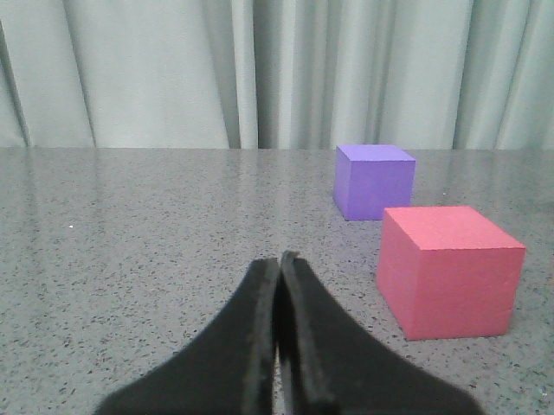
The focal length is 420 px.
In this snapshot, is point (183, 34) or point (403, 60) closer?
point (183, 34)

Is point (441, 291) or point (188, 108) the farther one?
point (188, 108)

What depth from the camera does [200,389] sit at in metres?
0.06

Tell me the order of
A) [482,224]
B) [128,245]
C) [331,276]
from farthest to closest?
[128,245]
[331,276]
[482,224]

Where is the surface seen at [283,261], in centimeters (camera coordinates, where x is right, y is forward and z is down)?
(0.2, 11.8, 2.0)

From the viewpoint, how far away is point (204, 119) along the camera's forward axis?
2.090 feet

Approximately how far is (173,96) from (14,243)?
333 mm

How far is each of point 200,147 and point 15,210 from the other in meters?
0.29

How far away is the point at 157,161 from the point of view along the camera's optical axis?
578mm

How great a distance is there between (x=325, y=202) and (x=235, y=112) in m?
0.27

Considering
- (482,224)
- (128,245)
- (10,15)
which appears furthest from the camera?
(10,15)

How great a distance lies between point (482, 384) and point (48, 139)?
0.63m

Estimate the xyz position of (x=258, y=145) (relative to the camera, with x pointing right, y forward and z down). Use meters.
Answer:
(-0.031, 0.683, -0.069)

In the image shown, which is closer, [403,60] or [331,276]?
[331,276]

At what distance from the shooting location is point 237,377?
63mm

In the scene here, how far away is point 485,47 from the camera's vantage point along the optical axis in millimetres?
633

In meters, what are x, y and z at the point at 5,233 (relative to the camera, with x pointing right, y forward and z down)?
(-0.232, 0.365, 0.039)

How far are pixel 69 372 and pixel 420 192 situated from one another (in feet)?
1.27

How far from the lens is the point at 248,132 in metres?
0.65

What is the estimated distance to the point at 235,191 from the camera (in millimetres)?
474

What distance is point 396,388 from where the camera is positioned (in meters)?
0.06

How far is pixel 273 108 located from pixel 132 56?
215mm

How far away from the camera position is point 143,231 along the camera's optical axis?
0.38 m
